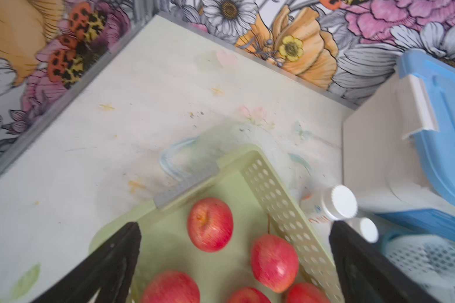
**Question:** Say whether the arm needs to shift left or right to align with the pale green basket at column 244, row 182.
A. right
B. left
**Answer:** A

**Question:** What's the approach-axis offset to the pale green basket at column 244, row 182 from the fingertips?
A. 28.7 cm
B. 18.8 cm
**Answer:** B

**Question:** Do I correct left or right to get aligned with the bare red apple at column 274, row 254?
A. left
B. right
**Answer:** B

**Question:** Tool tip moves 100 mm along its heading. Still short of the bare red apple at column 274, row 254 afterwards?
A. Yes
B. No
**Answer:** B

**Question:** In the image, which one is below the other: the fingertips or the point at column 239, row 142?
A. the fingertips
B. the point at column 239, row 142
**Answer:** A

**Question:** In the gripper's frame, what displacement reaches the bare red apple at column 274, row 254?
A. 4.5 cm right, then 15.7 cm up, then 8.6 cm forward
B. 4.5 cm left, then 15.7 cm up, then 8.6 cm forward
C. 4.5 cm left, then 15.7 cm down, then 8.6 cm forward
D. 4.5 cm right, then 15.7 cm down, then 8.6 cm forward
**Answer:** D

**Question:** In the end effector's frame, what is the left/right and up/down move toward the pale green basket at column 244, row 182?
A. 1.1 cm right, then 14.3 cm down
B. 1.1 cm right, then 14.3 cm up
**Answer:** A

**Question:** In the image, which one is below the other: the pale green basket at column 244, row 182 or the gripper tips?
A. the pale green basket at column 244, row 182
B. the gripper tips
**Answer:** B

